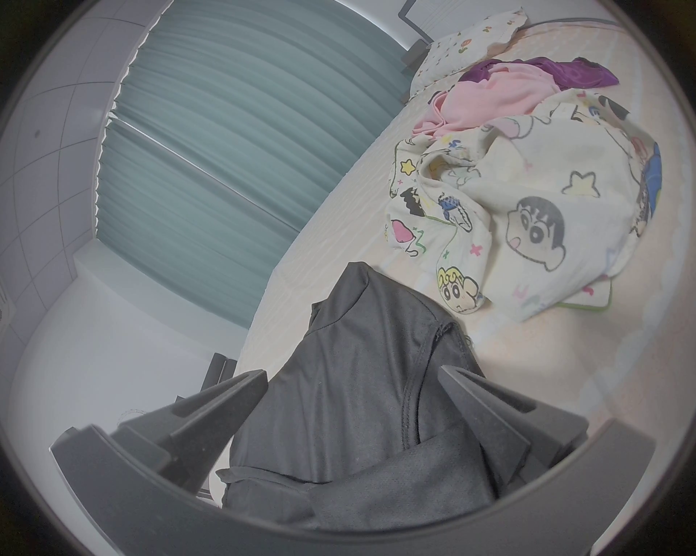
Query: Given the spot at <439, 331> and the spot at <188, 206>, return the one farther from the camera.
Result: The spot at <188, 206>.
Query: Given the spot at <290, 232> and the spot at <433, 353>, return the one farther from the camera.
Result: The spot at <290, 232>.
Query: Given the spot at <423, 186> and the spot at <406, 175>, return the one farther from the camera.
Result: The spot at <406, 175>.
